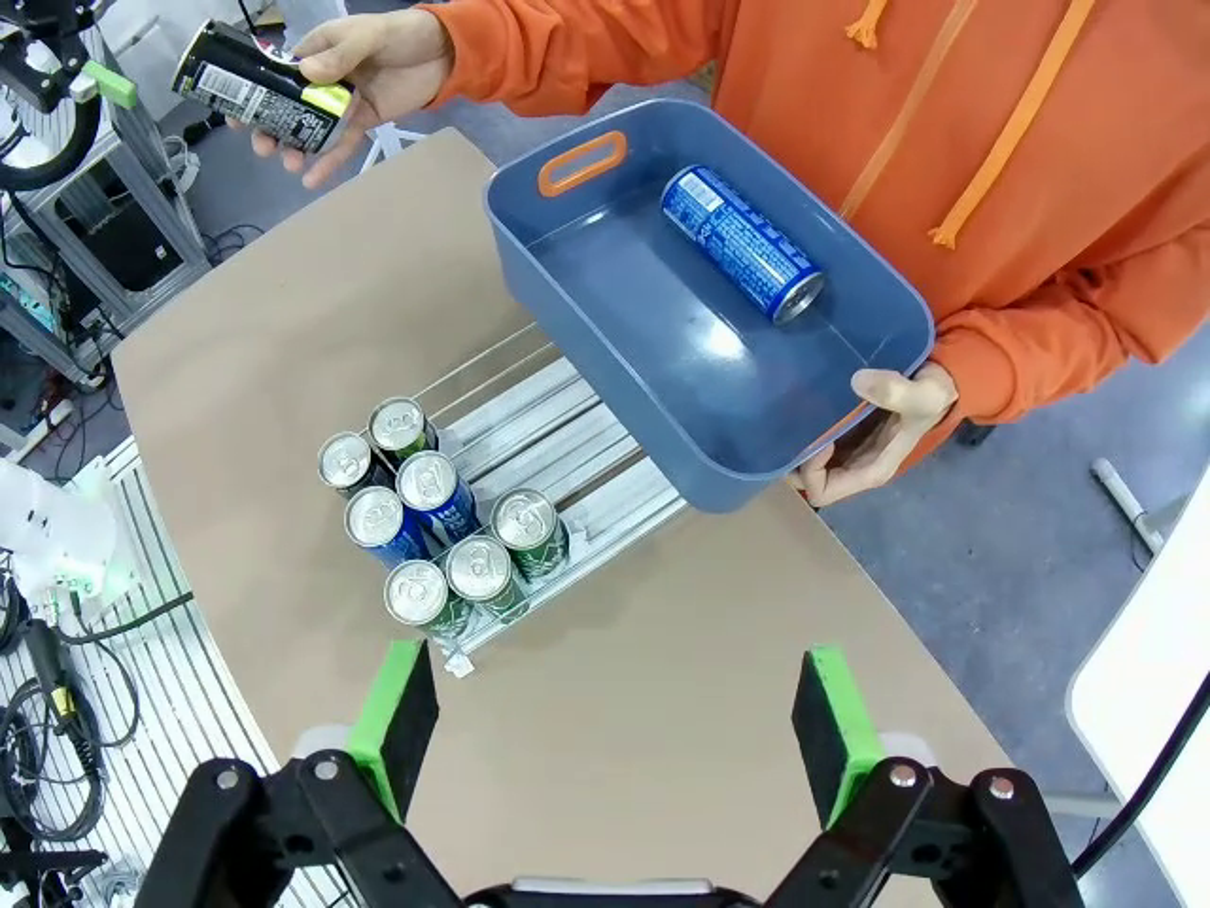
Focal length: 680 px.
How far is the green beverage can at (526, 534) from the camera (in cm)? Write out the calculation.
Actual span: about 4.8 cm
Edge pixels: (506, 548), (557, 515)
Span in the image = sqrt((557 - 506)^2 + (548 - 515)^2) = 61 px
Depth = focal length * actual span / span in the image = 680 * 4.8 / 61 = 53.5 cm
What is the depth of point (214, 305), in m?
0.790
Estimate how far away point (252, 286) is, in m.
0.797
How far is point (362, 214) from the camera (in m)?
0.831
